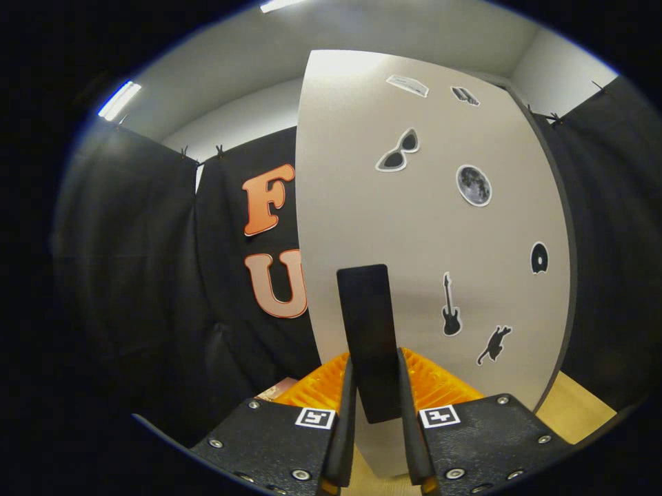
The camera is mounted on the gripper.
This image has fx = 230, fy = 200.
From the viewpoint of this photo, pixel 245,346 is 87.9 cm away.
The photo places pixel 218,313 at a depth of 89.0 cm.
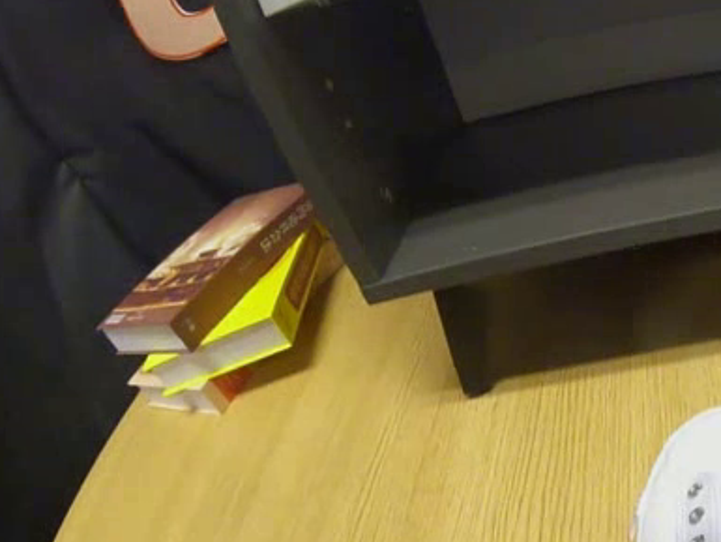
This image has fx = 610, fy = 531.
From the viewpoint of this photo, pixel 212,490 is 47.6 cm away.
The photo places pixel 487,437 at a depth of 37.0 cm.
